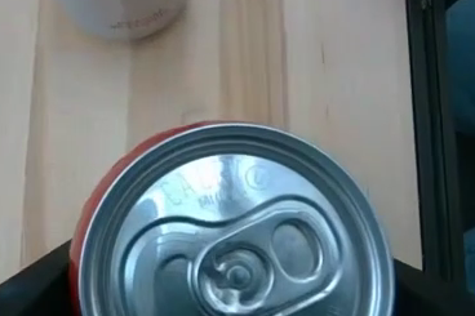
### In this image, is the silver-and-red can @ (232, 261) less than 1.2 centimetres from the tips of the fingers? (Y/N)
N

